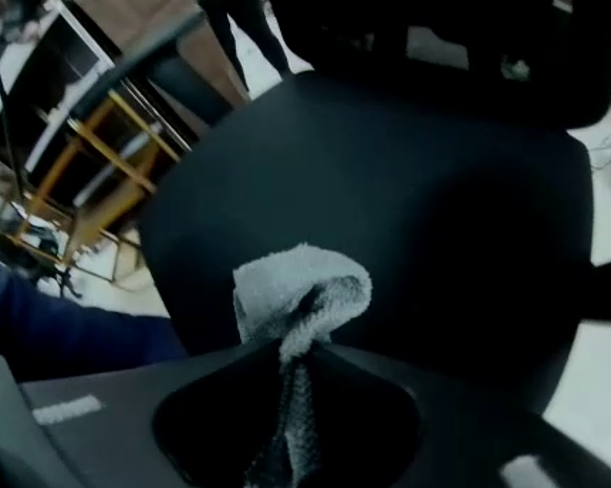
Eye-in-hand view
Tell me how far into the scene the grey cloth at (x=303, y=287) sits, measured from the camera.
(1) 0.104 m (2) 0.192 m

(1)

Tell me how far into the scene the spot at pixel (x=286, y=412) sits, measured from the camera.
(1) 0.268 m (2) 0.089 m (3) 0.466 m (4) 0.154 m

(2)

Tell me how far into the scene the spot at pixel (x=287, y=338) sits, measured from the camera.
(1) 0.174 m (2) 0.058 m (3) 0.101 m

(3)

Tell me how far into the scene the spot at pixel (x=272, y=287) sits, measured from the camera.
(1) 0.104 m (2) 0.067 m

(1)

